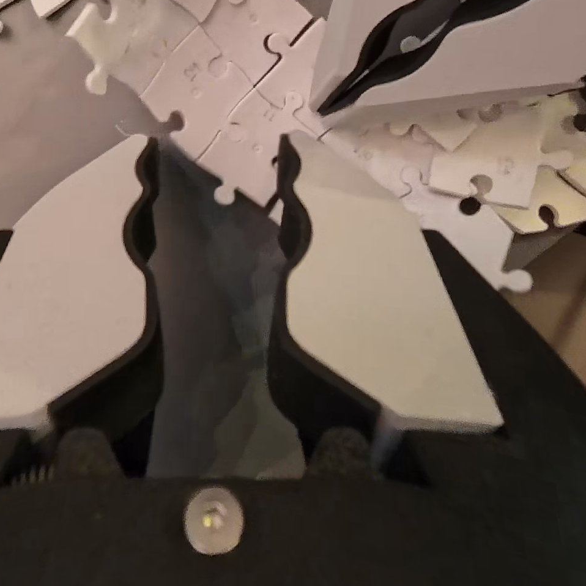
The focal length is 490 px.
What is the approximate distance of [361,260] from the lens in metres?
0.09

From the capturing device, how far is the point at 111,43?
0.10 meters

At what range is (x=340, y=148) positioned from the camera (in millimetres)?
144

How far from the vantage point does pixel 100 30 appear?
10.0 cm

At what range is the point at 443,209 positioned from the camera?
14.7 cm

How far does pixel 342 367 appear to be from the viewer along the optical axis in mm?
74

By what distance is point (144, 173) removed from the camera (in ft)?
0.34

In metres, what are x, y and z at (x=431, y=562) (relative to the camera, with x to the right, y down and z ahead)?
(0.012, 0.023, 0.056)

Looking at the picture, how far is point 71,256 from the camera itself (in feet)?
0.27

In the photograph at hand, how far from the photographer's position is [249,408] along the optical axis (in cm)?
16.7

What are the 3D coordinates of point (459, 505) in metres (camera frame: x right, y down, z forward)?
(0.017, 0.021, 0.064)
